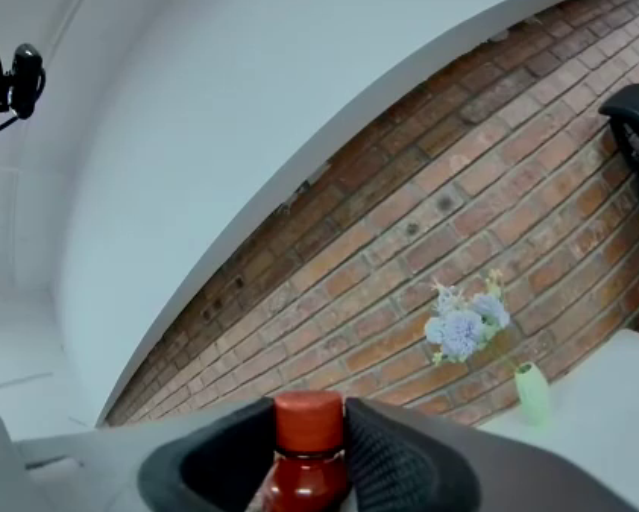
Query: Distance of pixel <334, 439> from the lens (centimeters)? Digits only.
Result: 8.3
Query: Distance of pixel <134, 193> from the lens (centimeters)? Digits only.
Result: 66.8
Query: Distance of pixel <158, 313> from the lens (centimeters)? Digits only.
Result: 59.6
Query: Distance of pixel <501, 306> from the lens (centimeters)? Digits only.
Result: 28.8
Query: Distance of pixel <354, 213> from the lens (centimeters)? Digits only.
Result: 52.2
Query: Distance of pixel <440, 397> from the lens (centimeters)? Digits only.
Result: 41.5
